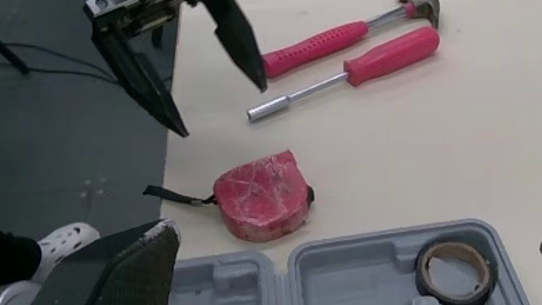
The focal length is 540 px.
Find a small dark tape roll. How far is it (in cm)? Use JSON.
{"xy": [462, 251], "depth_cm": 30.1}
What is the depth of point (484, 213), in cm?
33.2
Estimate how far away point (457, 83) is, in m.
0.42
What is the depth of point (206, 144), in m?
0.40
